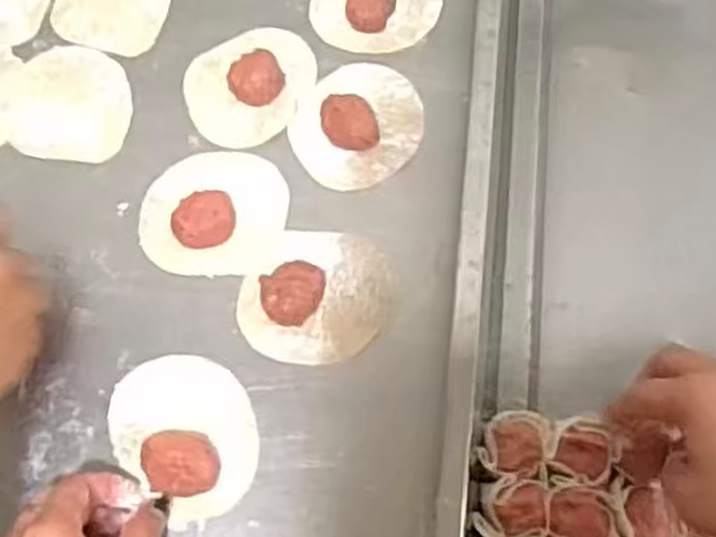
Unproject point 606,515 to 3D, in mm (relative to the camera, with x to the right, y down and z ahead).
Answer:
(120, 117, 451)

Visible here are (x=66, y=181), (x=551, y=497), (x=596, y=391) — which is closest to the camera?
(x=551, y=497)

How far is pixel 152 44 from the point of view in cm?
57.5

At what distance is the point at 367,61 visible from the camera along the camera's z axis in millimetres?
566

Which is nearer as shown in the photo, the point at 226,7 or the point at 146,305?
the point at 146,305

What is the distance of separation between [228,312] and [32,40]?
0.226m

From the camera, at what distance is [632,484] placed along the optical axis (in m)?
0.458

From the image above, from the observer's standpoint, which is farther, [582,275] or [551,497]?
[582,275]

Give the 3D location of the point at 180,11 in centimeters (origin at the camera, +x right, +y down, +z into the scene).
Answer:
(-11.7, -16.9, 58.4)

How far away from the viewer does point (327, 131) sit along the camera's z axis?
54.3 centimetres

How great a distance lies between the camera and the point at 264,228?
0.533m

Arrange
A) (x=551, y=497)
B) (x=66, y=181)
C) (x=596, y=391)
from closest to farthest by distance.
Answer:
(x=551, y=497) → (x=596, y=391) → (x=66, y=181)

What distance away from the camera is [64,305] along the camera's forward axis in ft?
1.712

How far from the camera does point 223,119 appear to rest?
55.5cm

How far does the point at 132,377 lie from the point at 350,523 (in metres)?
0.140

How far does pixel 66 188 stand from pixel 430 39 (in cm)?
24.3

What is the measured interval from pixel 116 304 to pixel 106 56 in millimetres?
165

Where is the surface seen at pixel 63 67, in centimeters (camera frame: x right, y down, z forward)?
(-18.8, -12.9, 57.4)

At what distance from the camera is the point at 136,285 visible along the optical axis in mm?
524

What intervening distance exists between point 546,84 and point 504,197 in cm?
8.5

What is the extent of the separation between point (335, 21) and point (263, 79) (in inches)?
2.55

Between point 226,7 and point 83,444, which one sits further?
point 226,7

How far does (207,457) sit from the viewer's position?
0.478 metres
